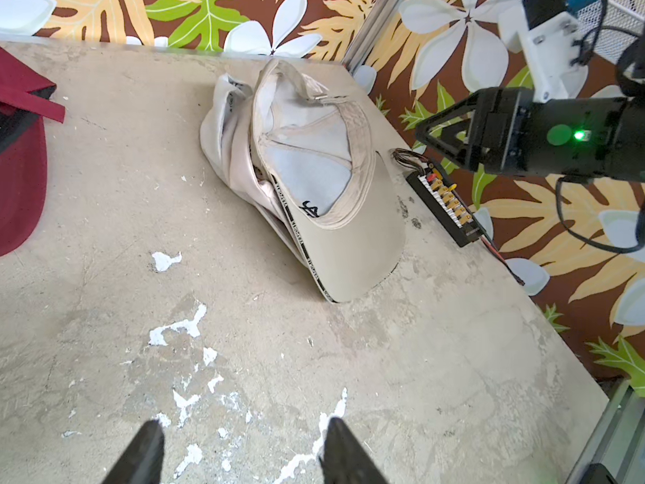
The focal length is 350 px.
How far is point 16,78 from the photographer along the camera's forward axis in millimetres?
277

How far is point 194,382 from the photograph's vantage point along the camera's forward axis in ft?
0.94

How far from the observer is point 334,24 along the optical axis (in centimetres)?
75.0

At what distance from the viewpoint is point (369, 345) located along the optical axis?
16.47 inches

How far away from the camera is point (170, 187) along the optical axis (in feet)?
1.24

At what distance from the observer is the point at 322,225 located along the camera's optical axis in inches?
16.10

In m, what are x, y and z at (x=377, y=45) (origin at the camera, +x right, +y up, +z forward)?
(0.112, 0.408, 0.830)

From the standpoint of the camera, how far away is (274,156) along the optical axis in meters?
0.48

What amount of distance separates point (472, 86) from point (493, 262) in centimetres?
30.2

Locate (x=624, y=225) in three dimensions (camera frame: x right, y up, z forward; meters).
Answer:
(0.428, 0.023, 0.626)

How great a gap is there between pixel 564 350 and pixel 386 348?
0.35 m

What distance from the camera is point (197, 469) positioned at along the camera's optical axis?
25.8 cm

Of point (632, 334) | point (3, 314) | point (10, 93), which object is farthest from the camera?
point (632, 334)

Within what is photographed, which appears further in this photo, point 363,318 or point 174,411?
point 363,318

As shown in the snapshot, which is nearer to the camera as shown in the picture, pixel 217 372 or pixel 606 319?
pixel 217 372

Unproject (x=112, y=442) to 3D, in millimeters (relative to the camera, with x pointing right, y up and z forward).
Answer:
(-153, -138, 234)

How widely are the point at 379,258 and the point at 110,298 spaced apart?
0.30 m

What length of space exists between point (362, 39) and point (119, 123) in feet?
2.00

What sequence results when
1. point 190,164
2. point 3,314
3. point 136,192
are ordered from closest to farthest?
point 3,314
point 136,192
point 190,164

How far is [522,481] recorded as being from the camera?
43.7 centimetres

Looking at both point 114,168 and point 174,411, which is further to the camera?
point 114,168

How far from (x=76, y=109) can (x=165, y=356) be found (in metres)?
0.29

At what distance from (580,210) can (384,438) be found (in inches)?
19.61
